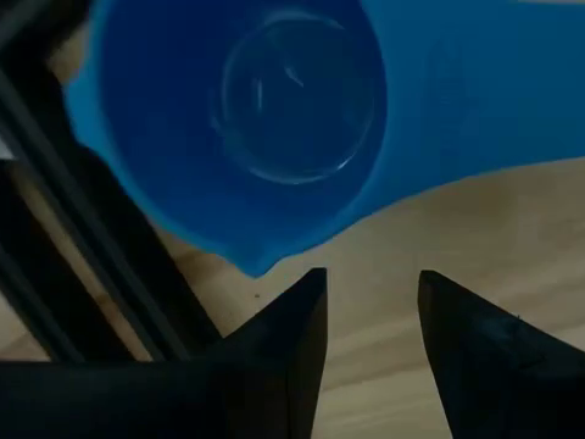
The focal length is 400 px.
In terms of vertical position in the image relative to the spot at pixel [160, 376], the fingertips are further up.
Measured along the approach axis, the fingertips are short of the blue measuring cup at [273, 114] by 4.2 cm.
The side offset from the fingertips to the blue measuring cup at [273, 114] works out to 3.5 cm left.
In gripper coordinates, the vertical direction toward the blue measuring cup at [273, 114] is up.
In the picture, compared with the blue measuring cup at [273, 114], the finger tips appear lower.
